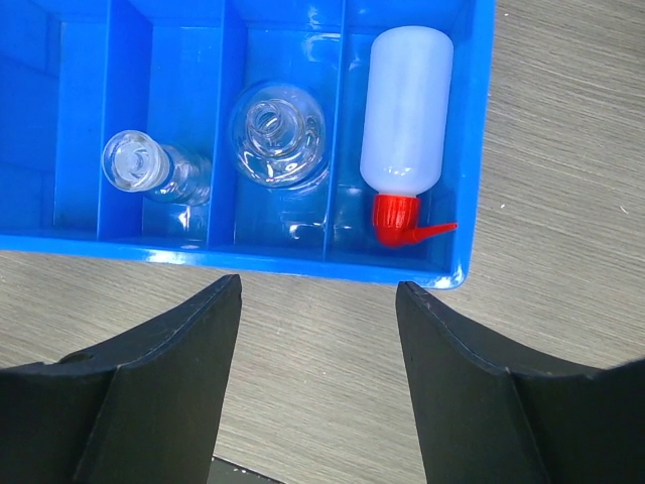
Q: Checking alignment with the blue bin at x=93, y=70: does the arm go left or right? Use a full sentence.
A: Measured against the claw, the blue bin at x=93, y=70 lies left.
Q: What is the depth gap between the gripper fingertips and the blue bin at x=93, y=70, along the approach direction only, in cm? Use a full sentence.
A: Along the gripper's pointing direction, the blue bin at x=93, y=70 lies ahead of the fingertips by 24.5 cm.
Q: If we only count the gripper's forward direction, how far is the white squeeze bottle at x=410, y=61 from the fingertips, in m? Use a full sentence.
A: In the pointing direction, the distance still to close between the jaws and the white squeeze bottle at x=410, y=61 is 0.180 m.
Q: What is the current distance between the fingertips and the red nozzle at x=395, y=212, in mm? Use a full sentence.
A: The red nozzle at x=395, y=212 is located 147 mm from the end effector's fingertips.
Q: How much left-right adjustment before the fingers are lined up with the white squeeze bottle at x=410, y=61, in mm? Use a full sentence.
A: The arm's lateral step to align the jaws with the white squeeze bottle at x=410, y=61 is 60 mm to the right.
